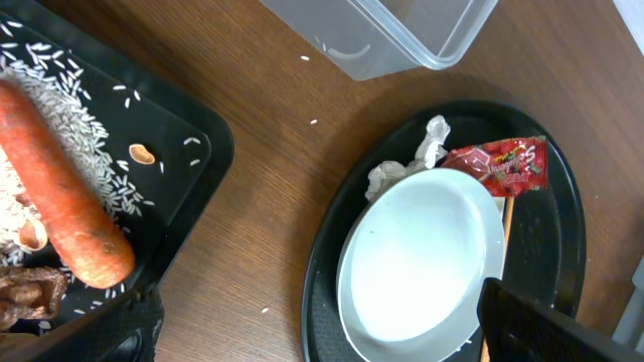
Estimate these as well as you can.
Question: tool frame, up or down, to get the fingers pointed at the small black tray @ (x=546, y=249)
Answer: Shift down.

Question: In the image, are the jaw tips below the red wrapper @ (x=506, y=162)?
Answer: Yep.

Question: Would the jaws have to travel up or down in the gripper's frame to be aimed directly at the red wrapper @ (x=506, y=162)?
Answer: Move the gripper down.

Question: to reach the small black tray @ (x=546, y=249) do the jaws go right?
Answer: Yep

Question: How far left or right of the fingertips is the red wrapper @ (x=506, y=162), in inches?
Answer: 7.1 inches to the right, roughly.

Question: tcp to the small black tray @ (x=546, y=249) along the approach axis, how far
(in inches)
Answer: 9.6 inches in the pointing direction.

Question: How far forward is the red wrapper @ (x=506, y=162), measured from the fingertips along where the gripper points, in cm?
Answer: Still 22.4 centimeters.

